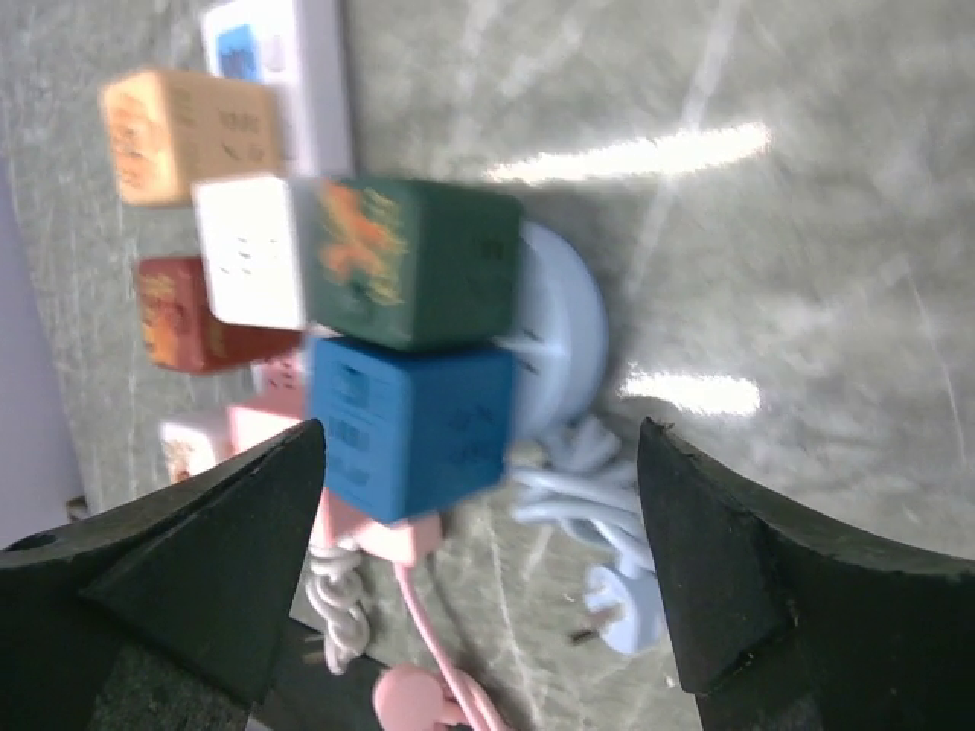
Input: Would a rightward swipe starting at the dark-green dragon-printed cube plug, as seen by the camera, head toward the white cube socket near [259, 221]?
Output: No
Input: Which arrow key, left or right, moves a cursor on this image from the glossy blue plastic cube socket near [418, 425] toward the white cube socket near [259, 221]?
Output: Left
